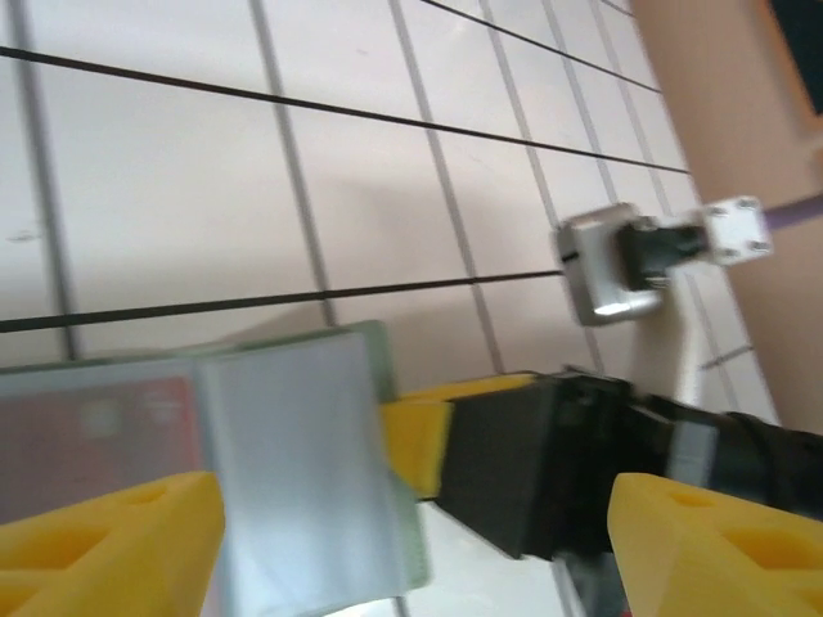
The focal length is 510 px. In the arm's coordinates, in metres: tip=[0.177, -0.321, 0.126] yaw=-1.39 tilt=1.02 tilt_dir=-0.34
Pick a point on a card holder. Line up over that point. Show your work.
Card holder: at (302, 476)
Where the gripper would land: (206, 501)
Offset right in the image ≈ 0.029 m
Offset up in the image ≈ 0.009 m
Image right, in the arm's axes = (cos(yaw), sin(yaw)) = (cos(-1.39), sin(-1.39)) = (0.180, -0.984)
Image up, in the arm's axes = (-sin(yaw), cos(yaw)) = (0.984, 0.180)
Move = offset right * image right + offset up * image up = 0.029 * (0.180, -0.984) + 0.009 * (0.984, 0.180) = (0.014, -0.027) m
New position = tip + move = (0.177, -0.321) + (0.014, -0.027) = (0.191, -0.348) m
Length of the move = sqrt(0.014^2 + (-0.027)^2) = 0.030 m
Lined up already (within 0.02 m)? 0.030 >= 0.02, so no
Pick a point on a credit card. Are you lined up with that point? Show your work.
Credit card: at (103, 431)
Where the gripper would land: (206, 501)
Offset right in the image ≈ -0.038 m
Offset up in the image ≈ 0.020 m
Image right, in the arm's axes = (cos(yaw), sin(yaw)) = (cos(-1.39), sin(-1.39)) = (0.180, -0.984)
Image up, in the arm's axes = (-sin(yaw), cos(yaw)) = (0.984, 0.180)
Move = offset right * image right + offset up * image up = -0.038 * (0.180, -0.984) + 0.020 * (0.984, 0.180) = (0.013, 0.041) m
New position = tip + move = (0.177, -0.321) + (0.013, 0.041) = (0.190, -0.280) m
Length of the move = sqrt(0.013^2 + 0.041^2) = 0.043 m
Lined up (within 0.02 m)? 0.043 >= 0.02, so no
